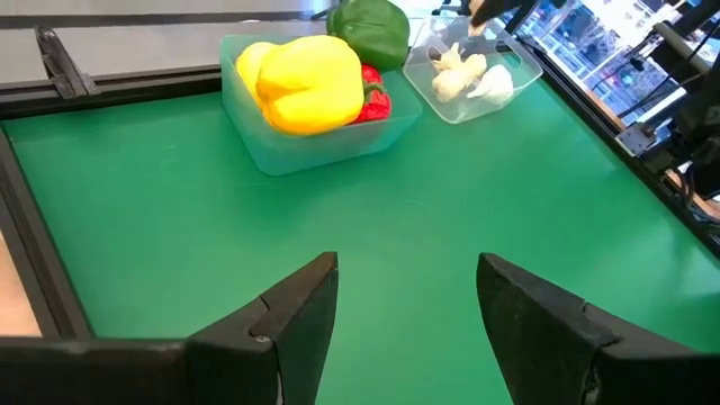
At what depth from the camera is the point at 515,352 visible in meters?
0.076

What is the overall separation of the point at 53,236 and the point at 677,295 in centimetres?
75.7

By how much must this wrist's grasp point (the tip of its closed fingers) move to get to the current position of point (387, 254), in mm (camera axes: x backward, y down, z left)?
(-251, 29, -14)

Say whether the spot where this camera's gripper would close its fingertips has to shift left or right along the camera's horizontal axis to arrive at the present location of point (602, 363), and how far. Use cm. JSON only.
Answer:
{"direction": "right", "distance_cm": 2.4}

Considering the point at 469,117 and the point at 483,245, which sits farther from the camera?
the point at 469,117

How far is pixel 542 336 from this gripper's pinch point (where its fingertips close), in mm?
49

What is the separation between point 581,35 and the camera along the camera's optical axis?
2783 mm

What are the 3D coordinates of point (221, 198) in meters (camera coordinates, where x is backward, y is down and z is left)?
(-0.320, -0.007, 0.125)

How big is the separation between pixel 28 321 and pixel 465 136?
0.497 meters

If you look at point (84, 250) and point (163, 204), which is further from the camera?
point (163, 204)

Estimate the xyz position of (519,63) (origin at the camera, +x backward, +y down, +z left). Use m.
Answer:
(-0.604, -0.238, -0.260)

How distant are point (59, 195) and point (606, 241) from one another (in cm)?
64.9

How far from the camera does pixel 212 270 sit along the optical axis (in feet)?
0.935

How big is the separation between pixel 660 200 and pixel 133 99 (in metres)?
0.862

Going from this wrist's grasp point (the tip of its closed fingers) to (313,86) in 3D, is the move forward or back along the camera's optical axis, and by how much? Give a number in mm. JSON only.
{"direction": "forward", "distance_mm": 155}

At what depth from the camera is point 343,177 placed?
1.284ft

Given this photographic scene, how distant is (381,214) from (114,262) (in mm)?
238

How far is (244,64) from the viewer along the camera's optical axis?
31.3 cm

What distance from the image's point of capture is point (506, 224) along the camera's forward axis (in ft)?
1.514

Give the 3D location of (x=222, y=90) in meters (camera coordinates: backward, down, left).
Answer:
(-0.360, -0.115, 0.140)

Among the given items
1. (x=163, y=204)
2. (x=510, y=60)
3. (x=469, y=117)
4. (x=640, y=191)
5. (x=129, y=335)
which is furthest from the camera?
(x=640, y=191)

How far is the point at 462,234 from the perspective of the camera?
420 millimetres

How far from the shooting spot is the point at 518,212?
0.484 meters

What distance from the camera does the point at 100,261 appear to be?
257mm

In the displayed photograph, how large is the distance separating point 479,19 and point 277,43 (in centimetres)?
28.8

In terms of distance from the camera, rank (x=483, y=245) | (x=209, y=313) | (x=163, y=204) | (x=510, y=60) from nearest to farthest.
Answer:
(x=209, y=313), (x=163, y=204), (x=483, y=245), (x=510, y=60)

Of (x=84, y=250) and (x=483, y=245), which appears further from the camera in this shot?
(x=483, y=245)
